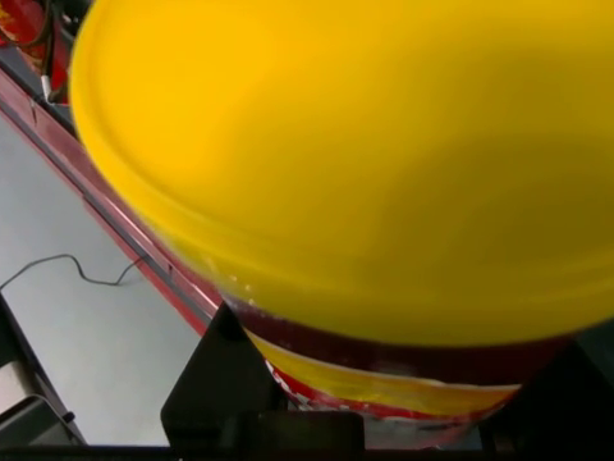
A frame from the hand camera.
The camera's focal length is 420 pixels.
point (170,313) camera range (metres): 1.3
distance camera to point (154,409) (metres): 1.2
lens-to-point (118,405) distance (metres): 1.2
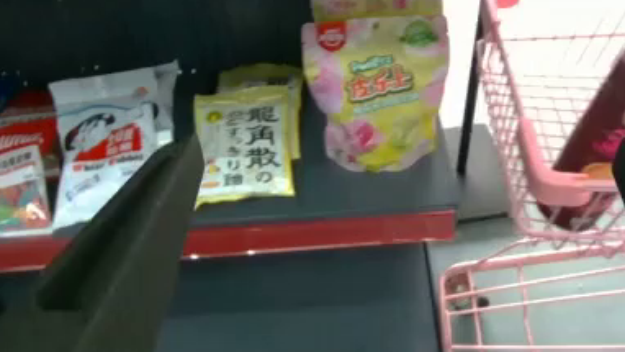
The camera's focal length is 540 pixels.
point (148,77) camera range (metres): 0.8
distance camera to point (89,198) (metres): 0.7
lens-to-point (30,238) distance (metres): 0.7
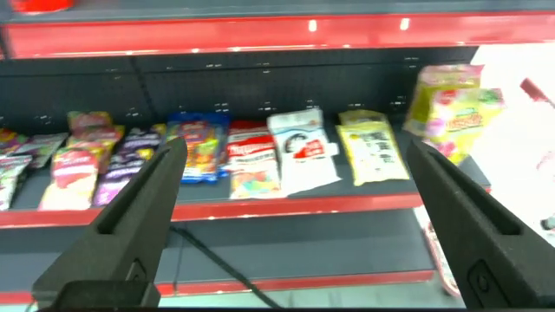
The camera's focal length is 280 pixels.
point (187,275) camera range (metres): 0.9
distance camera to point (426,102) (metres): 0.7
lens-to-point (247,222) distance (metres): 1.0
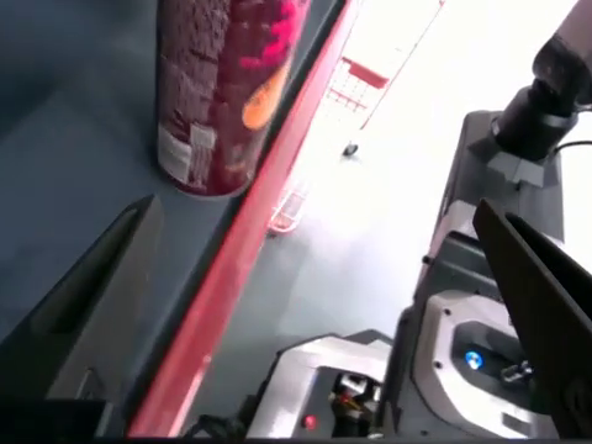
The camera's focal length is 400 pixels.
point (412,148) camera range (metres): 1.8
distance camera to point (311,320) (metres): 1.3
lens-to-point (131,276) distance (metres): 0.1
